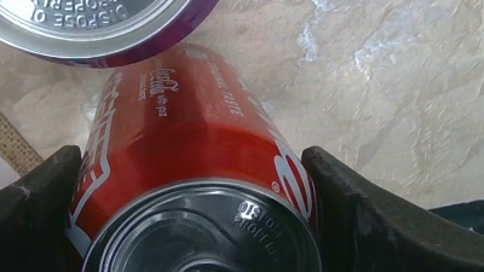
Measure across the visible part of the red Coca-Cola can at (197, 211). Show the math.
Physical size ≈ 5.3 cm
Edges: (68, 227), (314, 197)
Apparent size = √((314 − 68)² + (227 − 197)²) = 248 px
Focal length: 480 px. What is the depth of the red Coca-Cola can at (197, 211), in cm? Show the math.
Depth = focal length × physical size / apparent size = 480 × 5.3 / 248 = 10.3 cm
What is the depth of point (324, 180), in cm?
12.1
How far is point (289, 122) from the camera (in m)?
0.218
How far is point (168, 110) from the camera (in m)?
0.123
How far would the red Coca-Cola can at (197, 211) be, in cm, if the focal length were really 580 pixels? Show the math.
Depth = focal length × physical size / apparent size = 580 × 5.3 / 248 = 12.4 cm
